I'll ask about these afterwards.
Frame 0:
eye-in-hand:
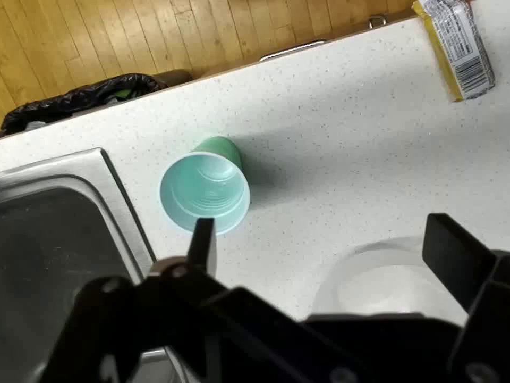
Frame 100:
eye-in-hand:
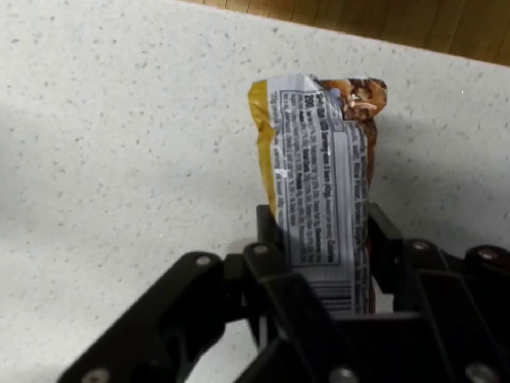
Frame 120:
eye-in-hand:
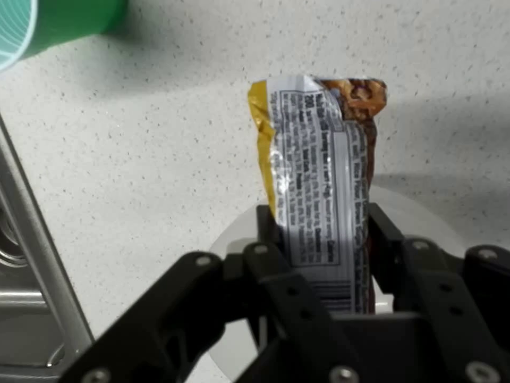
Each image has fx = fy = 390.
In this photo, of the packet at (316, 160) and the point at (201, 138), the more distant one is the point at (201, 138).
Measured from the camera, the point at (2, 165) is 37.9 centimeters away.
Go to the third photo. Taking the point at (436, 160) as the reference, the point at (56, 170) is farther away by 7.8 centimeters.
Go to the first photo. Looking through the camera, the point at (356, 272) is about 54.0 centimeters away.
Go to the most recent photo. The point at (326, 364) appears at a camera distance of 7.2 centimeters.
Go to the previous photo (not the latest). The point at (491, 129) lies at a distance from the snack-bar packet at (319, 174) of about 13.6 centimeters.
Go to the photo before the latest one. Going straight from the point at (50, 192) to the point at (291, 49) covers 17.7 centimeters.
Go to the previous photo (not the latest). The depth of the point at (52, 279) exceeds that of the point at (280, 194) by 12.9 centimeters.
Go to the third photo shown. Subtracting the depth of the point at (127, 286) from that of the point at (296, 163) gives -27.0 centimeters.
